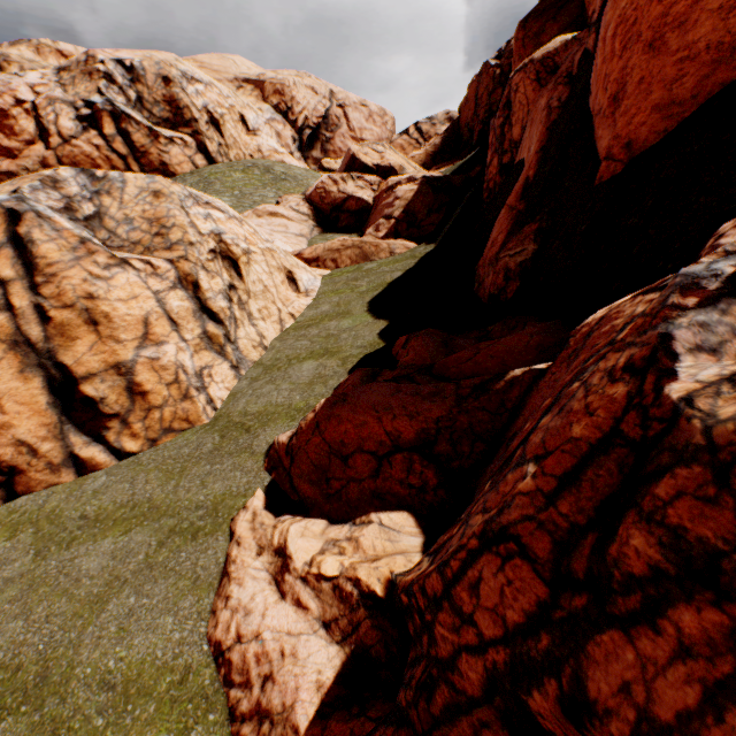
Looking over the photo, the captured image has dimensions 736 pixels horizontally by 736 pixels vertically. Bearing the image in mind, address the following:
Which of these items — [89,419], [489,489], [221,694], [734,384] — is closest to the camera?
[734,384]

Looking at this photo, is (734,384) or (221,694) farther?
(221,694)

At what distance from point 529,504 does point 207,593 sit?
19.3ft

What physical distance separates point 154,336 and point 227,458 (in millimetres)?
4476

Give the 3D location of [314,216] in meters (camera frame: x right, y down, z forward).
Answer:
(-4.50, -12.72, 30.95)

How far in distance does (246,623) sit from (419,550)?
9.14 feet

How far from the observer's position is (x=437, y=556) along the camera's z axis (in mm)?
4066

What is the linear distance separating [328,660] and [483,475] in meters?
3.29

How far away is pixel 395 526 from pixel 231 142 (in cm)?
6140

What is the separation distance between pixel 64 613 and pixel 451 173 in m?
37.1

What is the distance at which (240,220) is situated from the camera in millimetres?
15453

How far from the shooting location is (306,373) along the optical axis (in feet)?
38.9

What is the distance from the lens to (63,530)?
325 inches

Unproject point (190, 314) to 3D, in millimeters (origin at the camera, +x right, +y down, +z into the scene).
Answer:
(-5688, -1712, 11781)

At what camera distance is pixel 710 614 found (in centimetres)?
185

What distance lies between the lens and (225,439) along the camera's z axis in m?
9.78

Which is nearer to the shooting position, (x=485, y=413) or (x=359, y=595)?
(x=359, y=595)

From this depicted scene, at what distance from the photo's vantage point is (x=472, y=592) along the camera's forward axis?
3.12m

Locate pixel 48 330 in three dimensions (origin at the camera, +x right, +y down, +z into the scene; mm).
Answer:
(-8442, -989, 9734)

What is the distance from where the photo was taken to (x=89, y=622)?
627 cm

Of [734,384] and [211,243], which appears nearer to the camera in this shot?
[734,384]

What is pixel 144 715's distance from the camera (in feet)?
16.4

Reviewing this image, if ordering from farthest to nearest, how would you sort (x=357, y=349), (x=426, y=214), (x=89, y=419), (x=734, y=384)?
(x=426, y=214)
(x=357, y=349)
(x=89, y=419)
(x=734, y=384)
